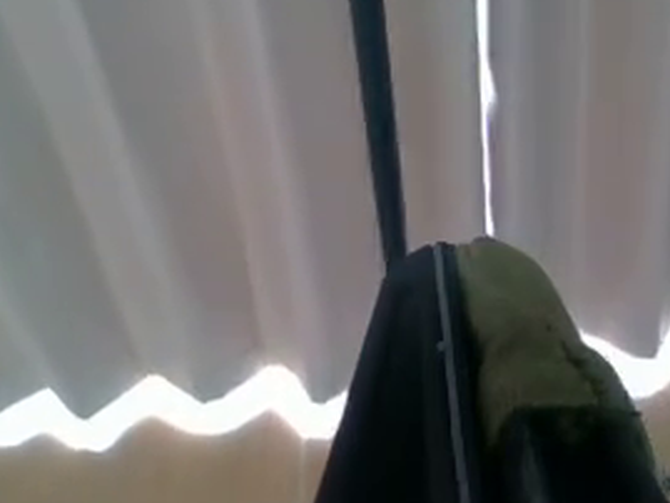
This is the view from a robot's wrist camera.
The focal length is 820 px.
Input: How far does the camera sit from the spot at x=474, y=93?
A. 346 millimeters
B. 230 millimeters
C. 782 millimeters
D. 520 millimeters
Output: C. 782 millimeters
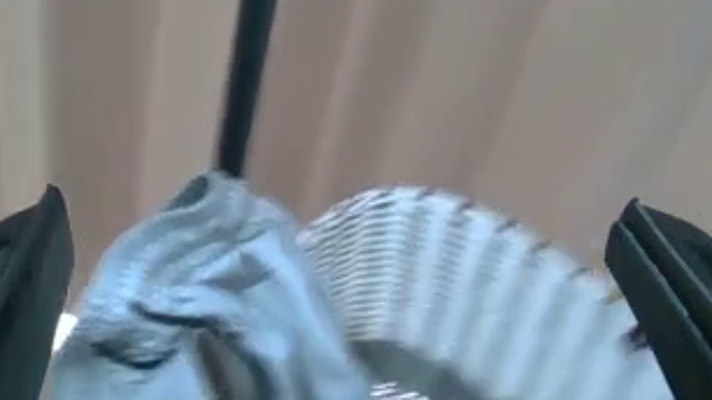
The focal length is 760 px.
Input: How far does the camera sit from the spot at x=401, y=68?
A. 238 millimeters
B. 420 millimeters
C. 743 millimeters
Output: C. 743 millimeters
